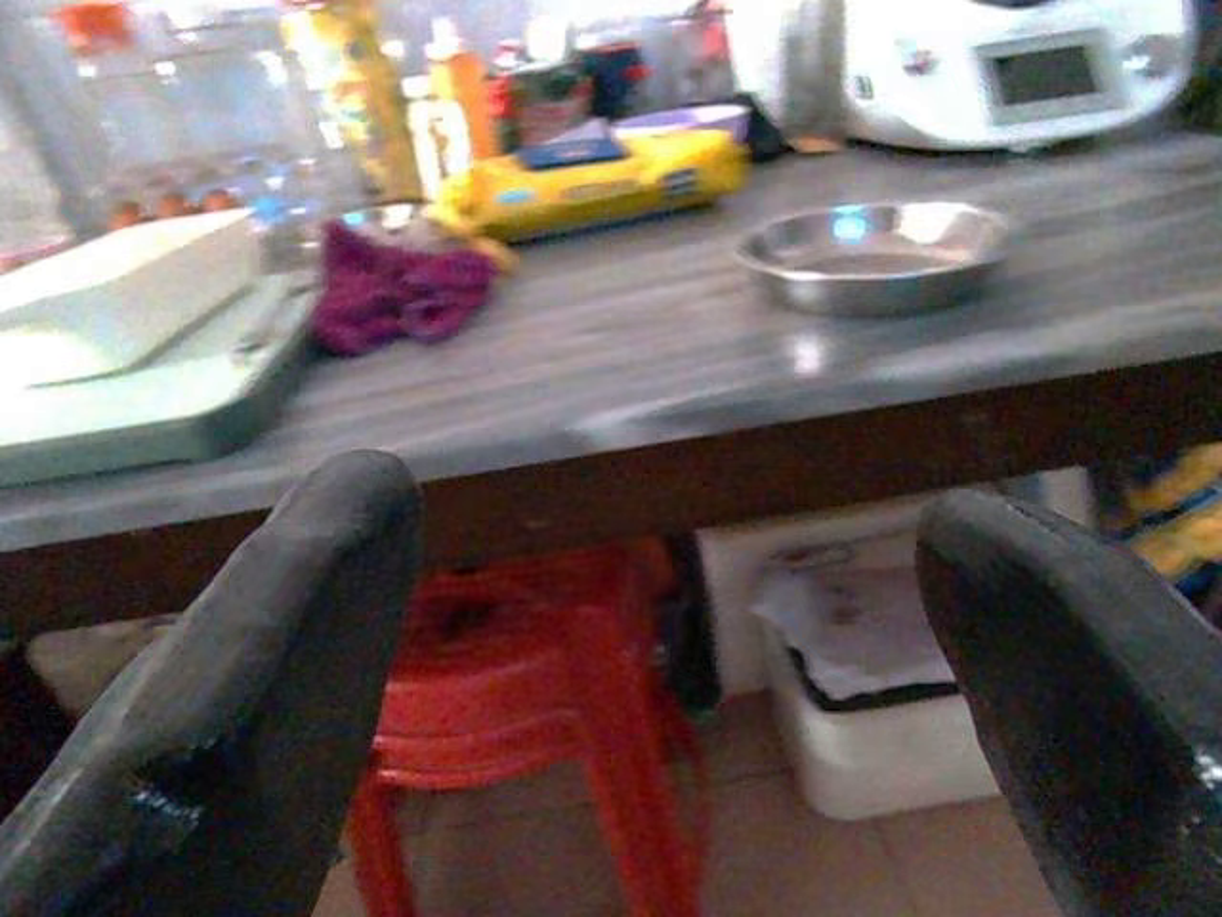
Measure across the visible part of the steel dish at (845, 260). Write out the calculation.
True size ~ 12.9 cm
Edges: (743, 263), (1003, 256)
Size in the image = sqrt((1003 - 743)**2 + (263 - 256)**2) = 260 px
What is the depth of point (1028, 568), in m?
0.077
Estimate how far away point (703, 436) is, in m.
0.348
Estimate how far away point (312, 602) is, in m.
0.068
